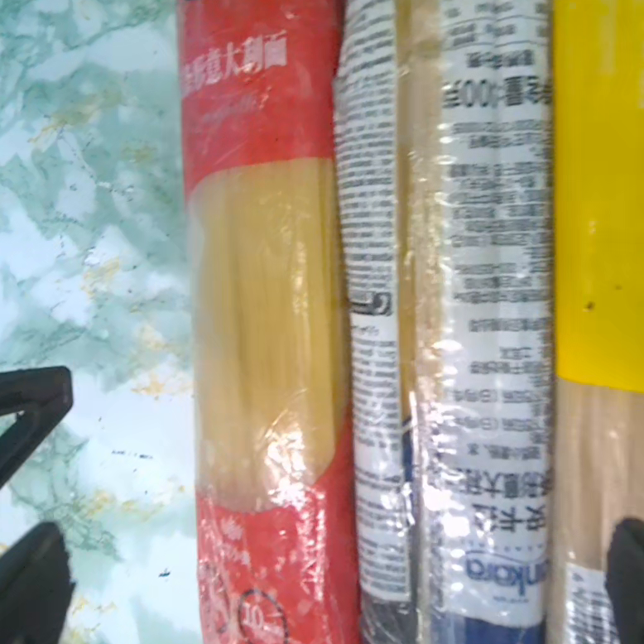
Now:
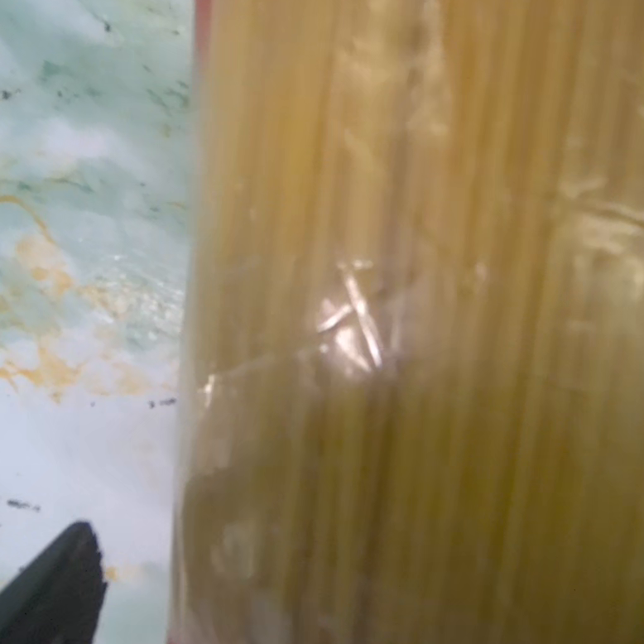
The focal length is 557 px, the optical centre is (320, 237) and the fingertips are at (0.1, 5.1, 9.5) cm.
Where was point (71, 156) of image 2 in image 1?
[157, 288]
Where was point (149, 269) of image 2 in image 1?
[187, 332]
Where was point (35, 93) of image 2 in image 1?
[144, 264]
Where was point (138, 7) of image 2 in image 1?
[175, 226]
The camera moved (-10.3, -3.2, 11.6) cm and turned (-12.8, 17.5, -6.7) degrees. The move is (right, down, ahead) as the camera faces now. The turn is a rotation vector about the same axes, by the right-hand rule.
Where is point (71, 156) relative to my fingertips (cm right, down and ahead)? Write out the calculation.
In image 1: (157, 288)
Lens distortion: small
Without the rotation = (157, 288) rotated by (12.8, -17.5, 6.7) degrees = (-54, 126)
Disparity in x = -54 − 71 = -125 px
Pixels from centre = -54 − 320 = -374 px
Depth = (focal length × move right − pixels from centre × move ahead) ÷ disparity = (557 × (-10.3) − (-374) × 11.6) ÷ (-125) = (-5737.1 − (-4338.4)) ÷ (-125) = -1398.7 ÷ (-125) = 11.2 cm
Right of the camera = (x − centre x) × depth ÷ focal length = (71 − 320) × 11.2 ÷ 557 = -5.0 cm
Down from the camera = (y − centre y) × depth ÷ focal length = (156 − 237) × 11.2 ÷ 557 = -1.6 cm
From the fingertips = (right, down, depth) − fingertips = (-5.0, -1.6, 11.2) − (0.1, 5.1, 9.5) = (-5.1, -6.7, 1.7) cm
Between the fingers? no
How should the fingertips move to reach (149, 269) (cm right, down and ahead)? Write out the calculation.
In image 1: (187, 332)
Lens distortion: small
Without the rotation = (187, 332) rotated by (12.8, -17.5, 6.7) degrees = (-16, 181)
Disparity in x = -16 − 149 = -165 px
Pixels from centre = -16 − 320 = -336 px
Depth = (focal length × move right − pixels from centre × move ahead) ÷ disparity = (557 × (-10.3) − (-336) × 11.6) ÷ (-165) = (-5737.1 − (-3897.6)) ÷ (-165) = -1839.5 ÷ (-165) = 11.1 cm
Right of the camera = (x − centre x) × depth ÷ focal length = (149 − 320) × 11.1 ÷ 557 = -3.4 cm
Down from the camera = (y − centre y) × depth ÷ focal length = (269 − 237) × 11.1 ÷ 557 = 0.6 cm
From the fingertips = (right, down, depth) − fingertips = (-3.4, 0.6, 11.1) − (0.1, 5.1, 9.5) = (-3.5, -4.5, 1.6) cm
Between the fingers? no
